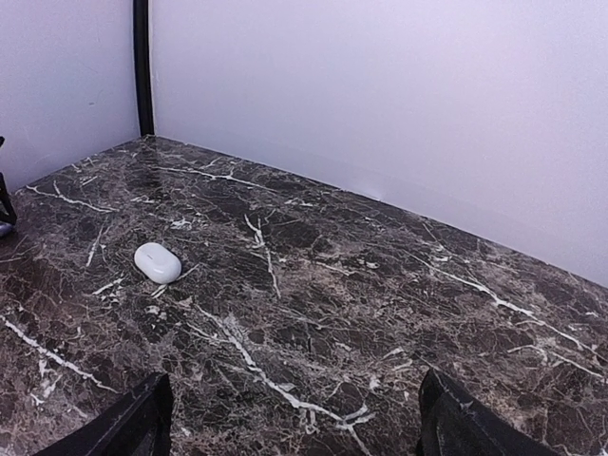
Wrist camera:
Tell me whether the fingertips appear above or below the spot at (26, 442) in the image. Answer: Above.
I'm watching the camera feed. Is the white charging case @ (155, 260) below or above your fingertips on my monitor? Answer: Above.
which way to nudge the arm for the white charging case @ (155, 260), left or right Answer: Left.
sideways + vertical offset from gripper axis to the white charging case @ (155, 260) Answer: 15.4 centimeters to the left, 8.8 centimeters down.
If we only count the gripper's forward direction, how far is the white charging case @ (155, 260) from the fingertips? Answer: 22.3 centimeters.
